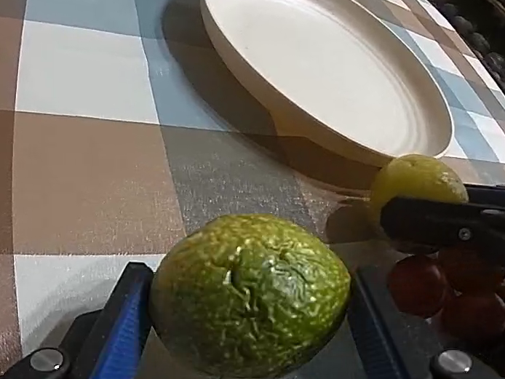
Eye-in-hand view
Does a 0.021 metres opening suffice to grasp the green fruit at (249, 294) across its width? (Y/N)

N

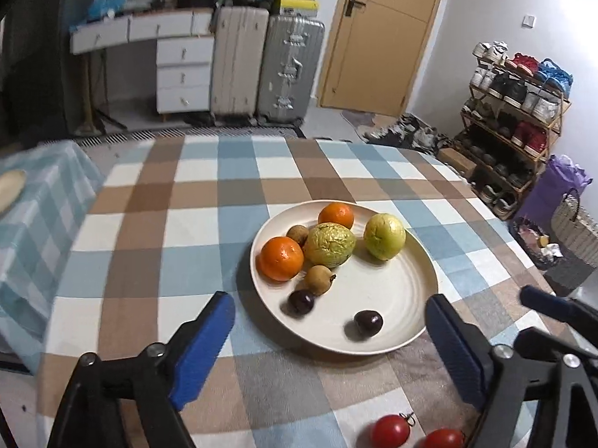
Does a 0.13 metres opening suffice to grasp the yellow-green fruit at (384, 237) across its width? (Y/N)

Y

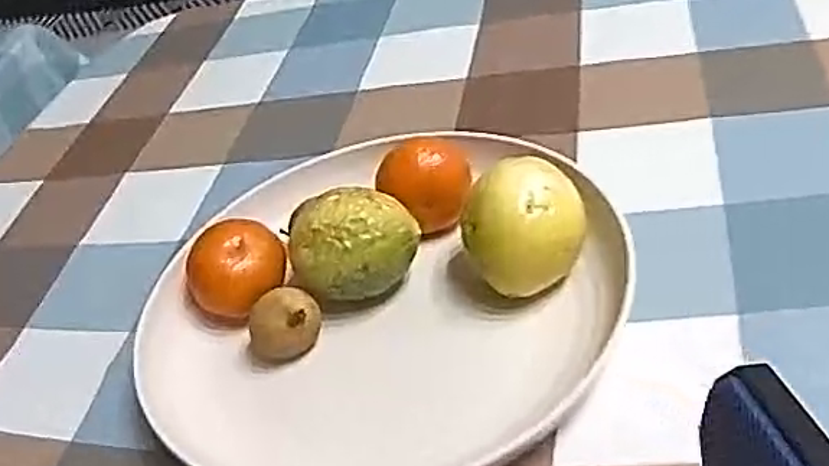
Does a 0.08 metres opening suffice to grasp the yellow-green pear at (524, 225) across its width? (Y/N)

Y

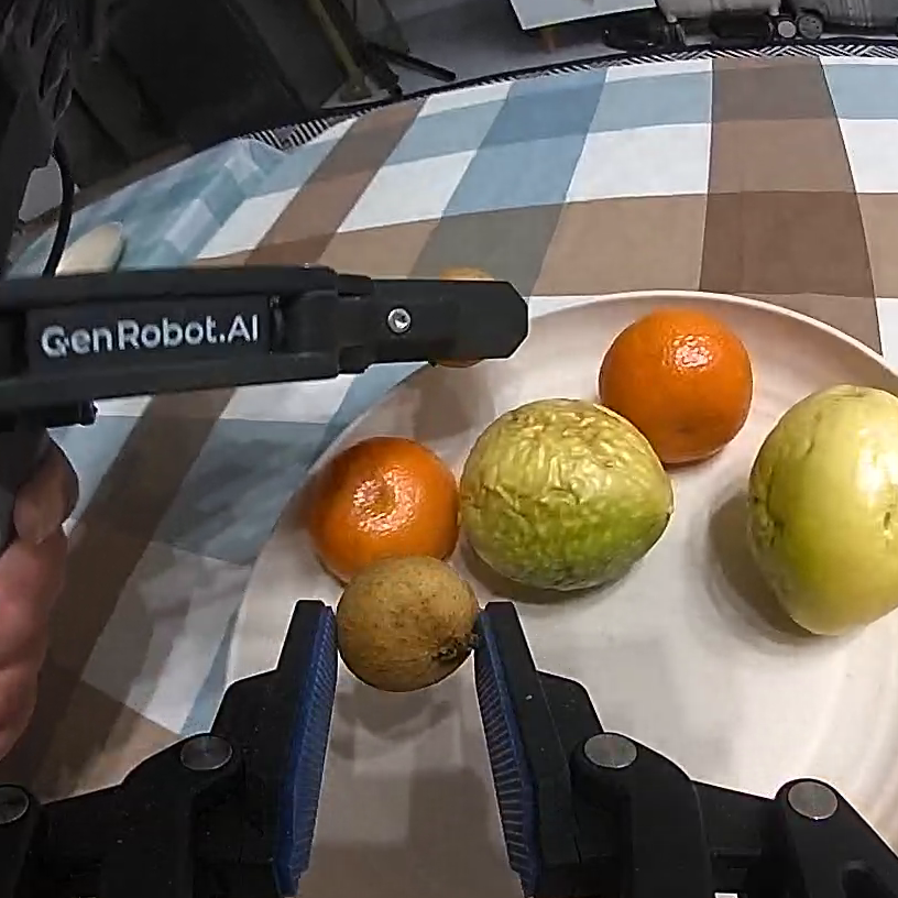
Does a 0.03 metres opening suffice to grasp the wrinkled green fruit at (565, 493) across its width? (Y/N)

N

